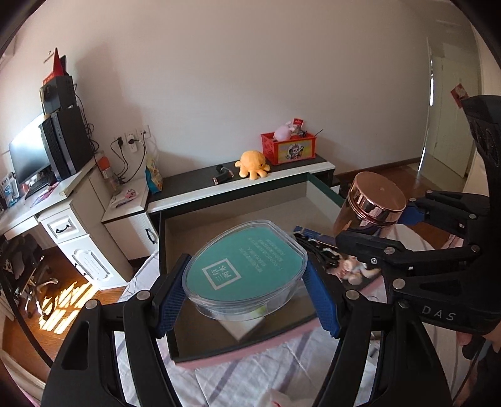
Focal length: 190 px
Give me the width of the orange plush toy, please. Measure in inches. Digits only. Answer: 7.0
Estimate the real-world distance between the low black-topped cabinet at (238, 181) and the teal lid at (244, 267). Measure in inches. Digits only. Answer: 39.4
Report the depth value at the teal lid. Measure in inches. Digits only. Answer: 3.9
